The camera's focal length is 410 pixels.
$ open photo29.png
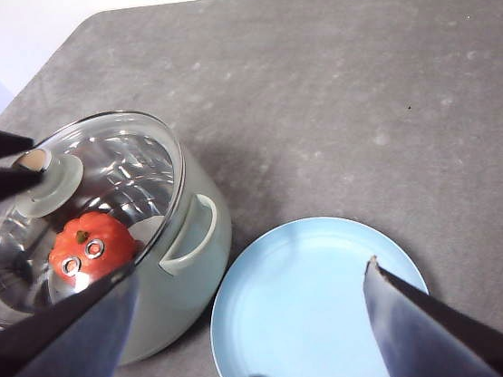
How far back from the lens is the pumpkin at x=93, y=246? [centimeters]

37.4

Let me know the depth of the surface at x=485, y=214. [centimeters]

38.8

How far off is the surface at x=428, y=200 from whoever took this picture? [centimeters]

41.7

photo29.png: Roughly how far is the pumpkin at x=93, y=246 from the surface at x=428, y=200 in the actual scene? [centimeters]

33.0

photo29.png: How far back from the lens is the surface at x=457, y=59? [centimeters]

51.1

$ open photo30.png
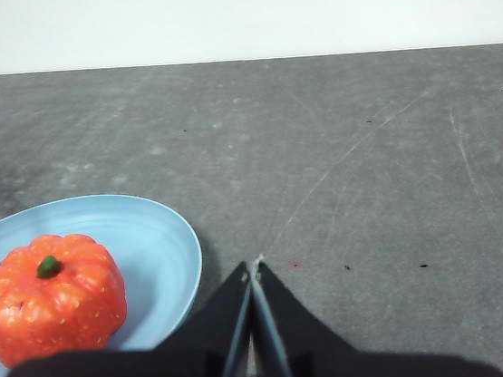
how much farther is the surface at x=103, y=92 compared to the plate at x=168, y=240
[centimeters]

33.1

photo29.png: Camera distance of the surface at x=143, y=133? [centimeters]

44.2

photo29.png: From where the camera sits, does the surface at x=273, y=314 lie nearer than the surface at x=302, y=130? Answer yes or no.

Yes

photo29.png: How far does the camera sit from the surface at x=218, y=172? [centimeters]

54.1

